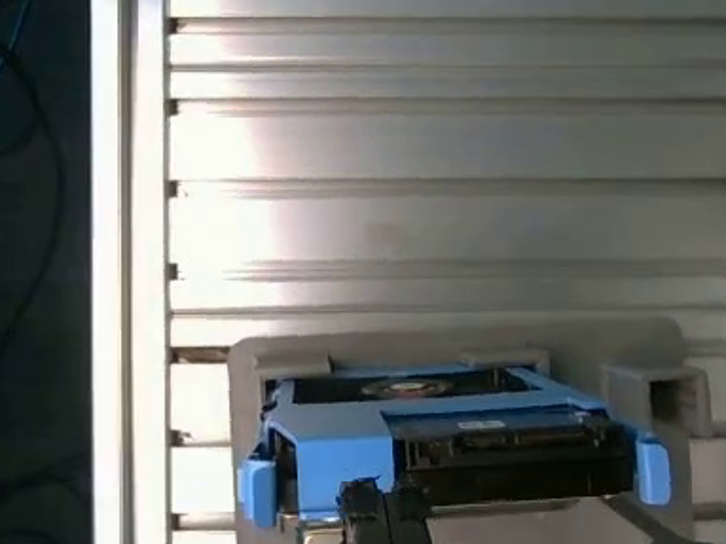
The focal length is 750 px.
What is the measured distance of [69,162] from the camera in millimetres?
1141

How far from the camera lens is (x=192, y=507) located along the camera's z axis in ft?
1.167

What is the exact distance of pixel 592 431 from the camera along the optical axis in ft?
0.701

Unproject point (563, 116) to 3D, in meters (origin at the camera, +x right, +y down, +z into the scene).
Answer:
(0.098, -0.076, 0.368)

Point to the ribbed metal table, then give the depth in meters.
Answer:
(480, 69), 0.365 meters

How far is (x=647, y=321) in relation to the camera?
36.7cm

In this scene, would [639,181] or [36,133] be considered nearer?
[639,181]

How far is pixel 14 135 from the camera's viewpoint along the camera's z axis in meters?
1.132

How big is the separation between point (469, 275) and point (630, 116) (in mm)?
111

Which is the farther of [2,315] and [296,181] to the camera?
[2,315]

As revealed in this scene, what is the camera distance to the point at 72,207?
1143 millimetres

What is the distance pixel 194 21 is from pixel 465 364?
208mm

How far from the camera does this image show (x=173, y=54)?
354 millimetres

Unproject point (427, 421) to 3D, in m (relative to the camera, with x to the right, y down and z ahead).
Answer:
(0.019, 0.045, 0.229)

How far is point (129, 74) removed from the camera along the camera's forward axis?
1.172 ft

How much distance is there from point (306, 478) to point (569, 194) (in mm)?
223

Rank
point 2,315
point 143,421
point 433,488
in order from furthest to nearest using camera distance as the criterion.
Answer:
point 2,315, point 143,421, point 433,488

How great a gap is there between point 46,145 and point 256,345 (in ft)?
3.049
